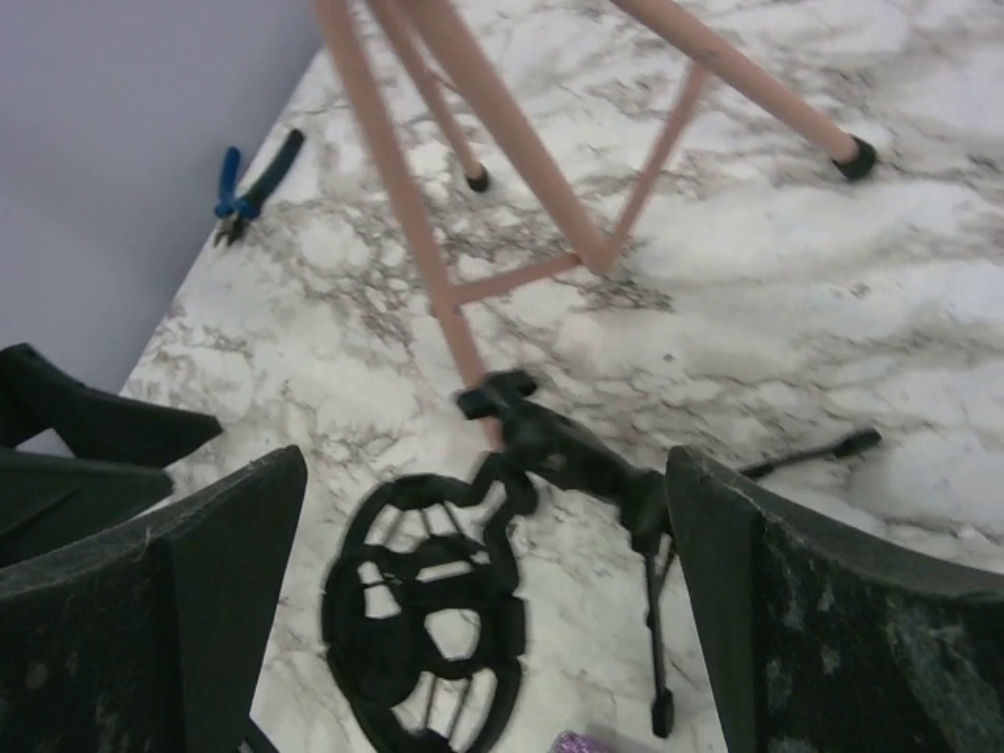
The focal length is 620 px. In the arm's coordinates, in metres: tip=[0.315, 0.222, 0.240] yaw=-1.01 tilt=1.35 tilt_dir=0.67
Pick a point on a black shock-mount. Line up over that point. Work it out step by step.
Black shock-mount: at (381, 658)
Spot straight below the gripper: (694, 579)
Error right in the image ≈ -0.068 m
Error up in the image ≈ -0.040 m
Image right, in the arm's axes = (cos(yaw), sin(yaw)) = (cos(-1.01), sin(-1.01)) = (0.532, -0.847)
Image up, in the arm's axes = (-sin(yaw), cos(yaw)) = (0.847, 0.532)
Move = error right × image right + error up × image up = -0.068 × (0.532, -0.847) + (-0.040) × (0.847, 0.532) = (-0.070, 0.036) m
Target = tip + move = (0.315, 0.222) + (-0.070, 0.036) = (0.245, 0.258) m
Length of the move = √((-0.070)² + 0.036²) = 0.079 m
Lined up to begin with (within 0.02 m)? 0.079 ≥ 0.02, so no
